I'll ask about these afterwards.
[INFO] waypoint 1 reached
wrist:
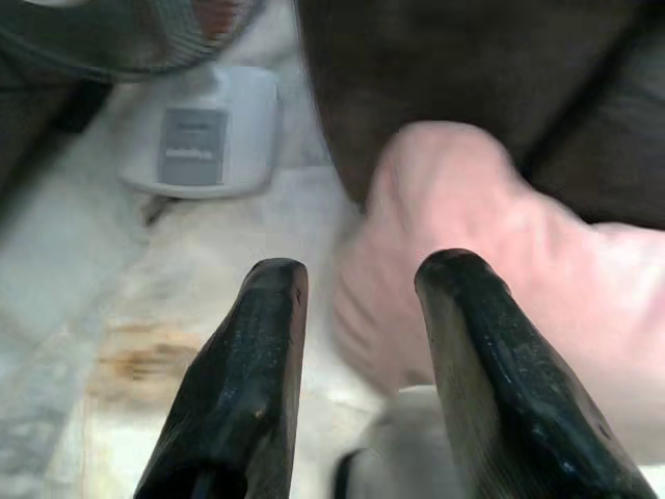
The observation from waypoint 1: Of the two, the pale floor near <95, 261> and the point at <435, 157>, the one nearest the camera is the point at <435, 157>.
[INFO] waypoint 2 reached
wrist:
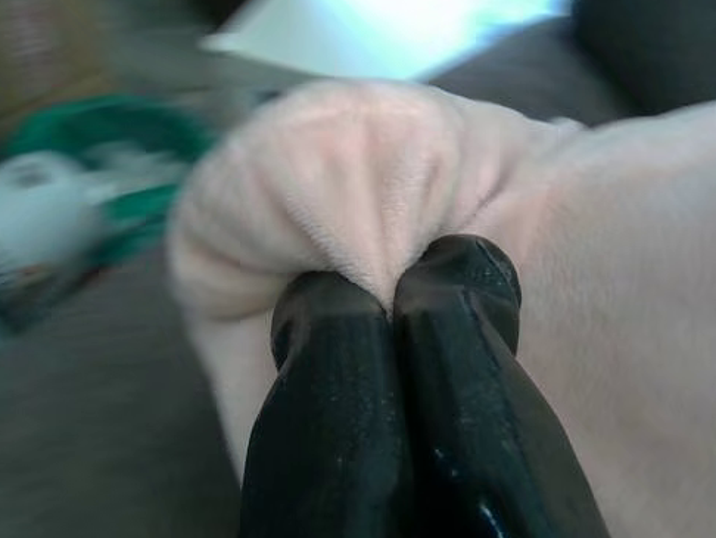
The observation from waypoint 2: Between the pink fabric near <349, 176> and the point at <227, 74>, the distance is 84 cm.
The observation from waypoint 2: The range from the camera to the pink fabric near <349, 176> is 9 cm.
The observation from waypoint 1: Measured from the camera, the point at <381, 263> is 39 cm away.
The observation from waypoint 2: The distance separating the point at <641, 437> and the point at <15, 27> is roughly 97 cm.
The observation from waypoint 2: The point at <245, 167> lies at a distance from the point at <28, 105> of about 95 cm.
